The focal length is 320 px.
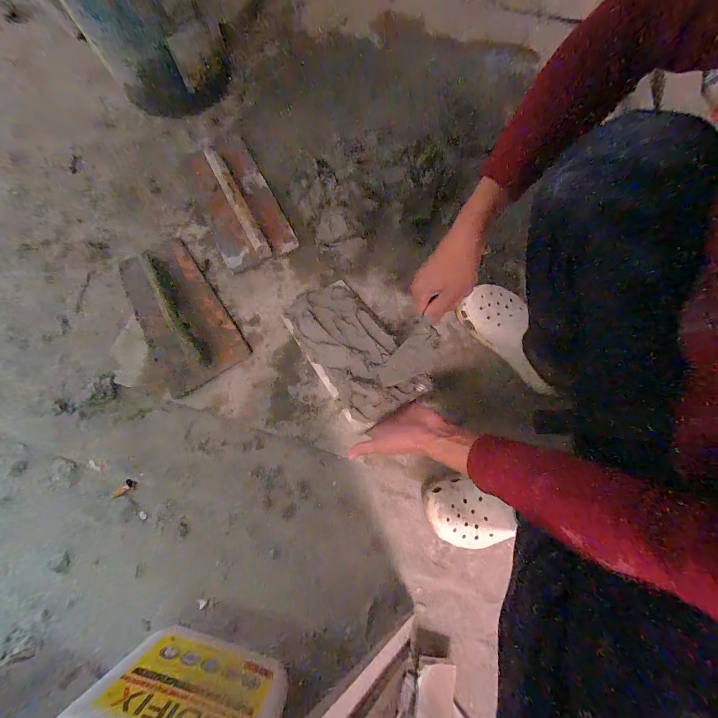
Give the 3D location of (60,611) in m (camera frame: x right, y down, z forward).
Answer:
(-0.448, 0.380, 0.484)

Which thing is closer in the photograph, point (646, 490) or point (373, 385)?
point (646, 490)

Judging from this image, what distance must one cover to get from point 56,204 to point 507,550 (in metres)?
1.06

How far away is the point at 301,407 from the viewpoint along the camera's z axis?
0.56m

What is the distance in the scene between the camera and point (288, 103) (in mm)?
590

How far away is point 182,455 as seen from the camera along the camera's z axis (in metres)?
0.55

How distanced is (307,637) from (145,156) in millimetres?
921

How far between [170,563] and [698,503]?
651mm

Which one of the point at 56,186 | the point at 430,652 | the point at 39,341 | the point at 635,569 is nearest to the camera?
the point at 635,569

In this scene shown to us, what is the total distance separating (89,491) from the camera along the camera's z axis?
0.54m

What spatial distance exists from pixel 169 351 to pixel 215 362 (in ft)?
0.28

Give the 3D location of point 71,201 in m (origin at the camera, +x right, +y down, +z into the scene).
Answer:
(-0.581, -0.317, 0.650)

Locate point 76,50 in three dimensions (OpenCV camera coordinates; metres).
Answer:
(-0.633, -0.691, 0.722)

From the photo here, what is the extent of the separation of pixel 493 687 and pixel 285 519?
0.37m

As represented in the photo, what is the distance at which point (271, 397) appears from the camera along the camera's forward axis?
1.848ft

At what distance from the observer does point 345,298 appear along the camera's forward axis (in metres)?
0.58

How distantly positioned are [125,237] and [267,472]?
543mm

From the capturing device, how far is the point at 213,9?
539 millimetres

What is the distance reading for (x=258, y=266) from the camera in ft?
2.02

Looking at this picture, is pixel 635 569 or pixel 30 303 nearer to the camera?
pixel 635 569

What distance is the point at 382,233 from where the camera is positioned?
60.8 cm

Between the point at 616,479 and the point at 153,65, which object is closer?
the point at 616,479

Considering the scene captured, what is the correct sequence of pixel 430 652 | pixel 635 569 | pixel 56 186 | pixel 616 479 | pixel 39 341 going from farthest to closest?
pixel 56 186 → pixel 39 341 → pixel 430 652 → pixel 616 479 → pixel 635 569
